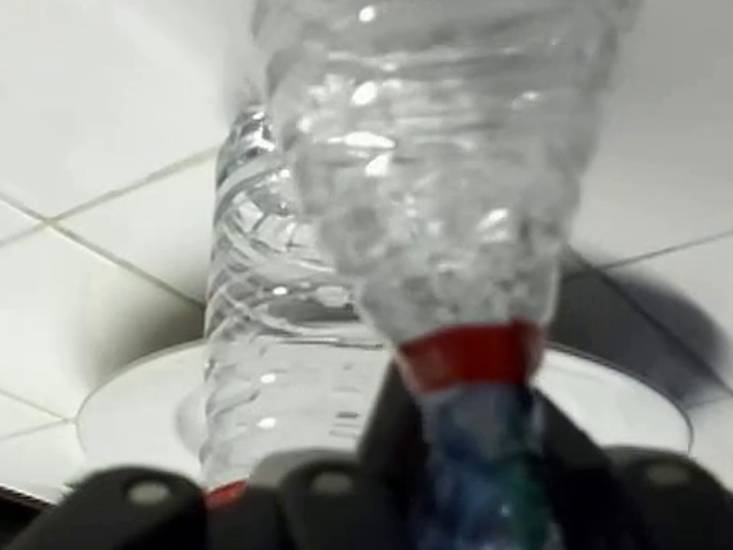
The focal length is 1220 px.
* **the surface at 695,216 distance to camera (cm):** 33.1
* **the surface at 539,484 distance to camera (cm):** 13.5
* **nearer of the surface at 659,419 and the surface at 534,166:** surface at 534,166
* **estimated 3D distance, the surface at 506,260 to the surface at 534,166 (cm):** 1.1
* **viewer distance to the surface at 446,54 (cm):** 14.3
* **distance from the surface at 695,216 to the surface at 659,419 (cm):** 9.0
